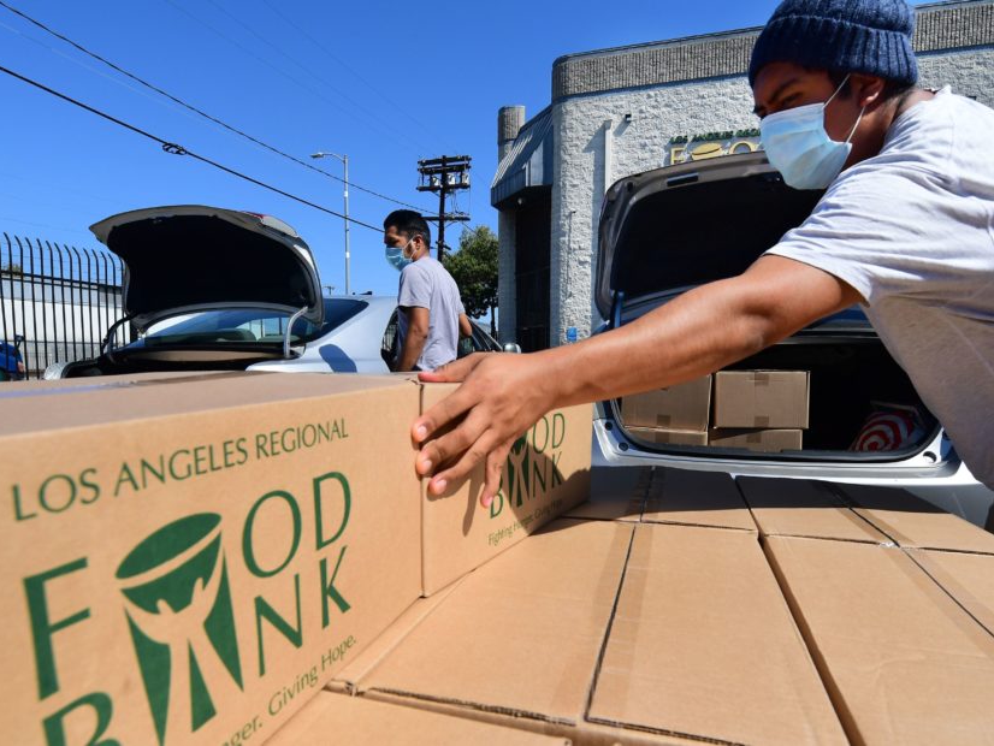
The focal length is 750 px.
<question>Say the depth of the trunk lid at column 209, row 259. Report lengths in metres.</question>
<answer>Approx. 3.844 metres</answer>
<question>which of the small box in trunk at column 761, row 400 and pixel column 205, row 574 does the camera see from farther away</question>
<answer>The small box in trunk at column 761, row 400</answer>
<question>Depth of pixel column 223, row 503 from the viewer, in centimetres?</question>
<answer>Approx. 110.5 centimetres</answer>
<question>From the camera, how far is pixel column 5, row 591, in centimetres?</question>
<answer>Approx. 94.0 centimetres</answer>
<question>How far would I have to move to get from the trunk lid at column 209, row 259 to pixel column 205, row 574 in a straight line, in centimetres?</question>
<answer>Approx. 310.9 centimetres</answer>
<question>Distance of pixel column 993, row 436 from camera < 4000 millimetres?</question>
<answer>Yes</answer>
